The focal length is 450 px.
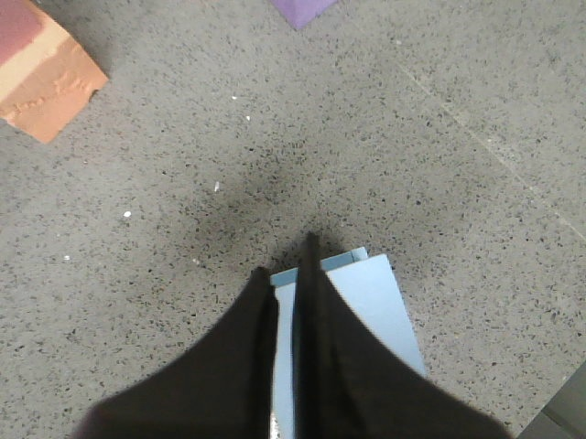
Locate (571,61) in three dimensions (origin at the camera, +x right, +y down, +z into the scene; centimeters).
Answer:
(20.1, -9.9, 32.7)

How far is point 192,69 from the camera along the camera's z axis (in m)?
0.324

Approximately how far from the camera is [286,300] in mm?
184

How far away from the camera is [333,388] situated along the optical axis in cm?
6.9

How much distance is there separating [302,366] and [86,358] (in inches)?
9.46

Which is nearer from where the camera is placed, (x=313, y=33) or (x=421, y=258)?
(x=421, y=258)

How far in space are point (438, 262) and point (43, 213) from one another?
0.867 ft

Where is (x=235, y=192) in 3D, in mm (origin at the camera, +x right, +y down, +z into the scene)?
(-40, -5, 306)

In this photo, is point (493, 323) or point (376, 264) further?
point (493, 323)

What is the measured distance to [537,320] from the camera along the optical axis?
0.290 metres

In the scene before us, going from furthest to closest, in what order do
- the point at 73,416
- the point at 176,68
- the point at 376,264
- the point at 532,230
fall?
1. the point at 176,68
2. the point at 532,230
3. the point at 73,416
4. the point at 376,264

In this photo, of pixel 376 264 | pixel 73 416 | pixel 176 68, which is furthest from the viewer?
pixel 176 68

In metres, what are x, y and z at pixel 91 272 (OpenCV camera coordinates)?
(-0.132, 0.048, 0.295)

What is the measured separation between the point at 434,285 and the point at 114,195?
0.725 feet

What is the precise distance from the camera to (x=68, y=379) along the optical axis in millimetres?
281

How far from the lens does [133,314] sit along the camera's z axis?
0.290 metres

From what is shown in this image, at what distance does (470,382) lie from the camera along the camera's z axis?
0.926 feet

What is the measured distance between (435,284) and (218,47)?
225 millimetres

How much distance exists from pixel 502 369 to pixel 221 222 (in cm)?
20.2

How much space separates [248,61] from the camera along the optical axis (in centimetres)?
32.5

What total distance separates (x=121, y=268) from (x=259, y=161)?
11.5cm

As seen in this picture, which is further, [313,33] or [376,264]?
[313,33]

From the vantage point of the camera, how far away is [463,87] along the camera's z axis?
12.69 inches
